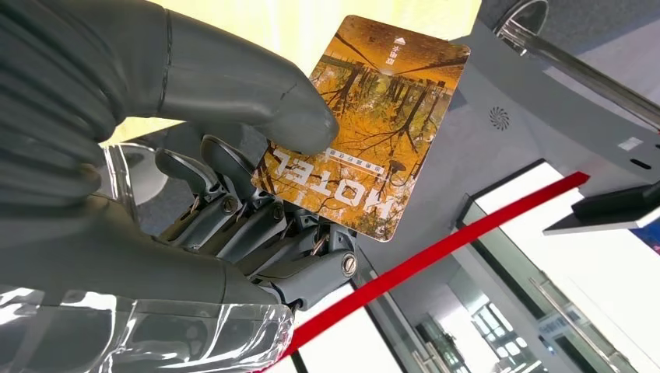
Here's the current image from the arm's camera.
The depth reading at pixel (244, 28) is 309mm.
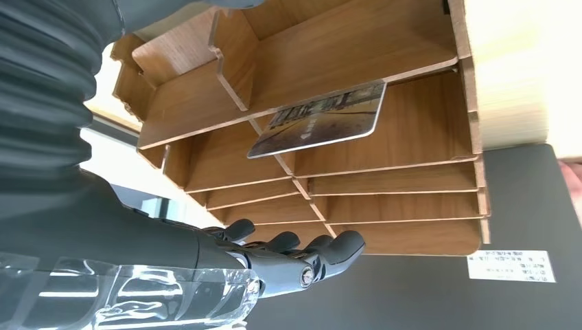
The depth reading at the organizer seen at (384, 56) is 126mm.
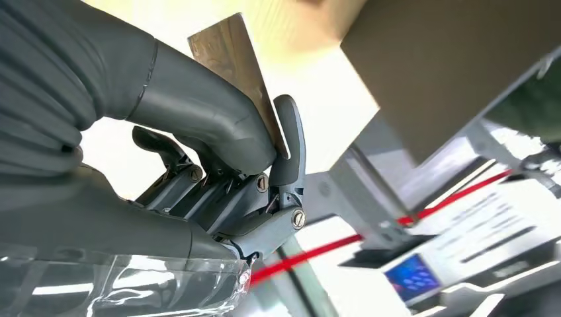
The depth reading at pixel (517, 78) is 209mm.
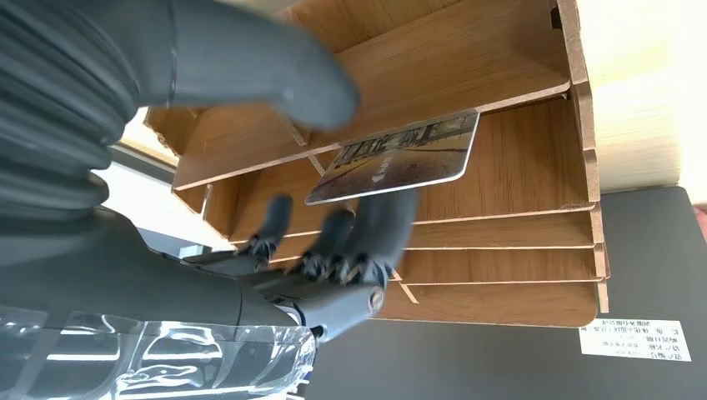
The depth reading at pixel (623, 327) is 289mm.
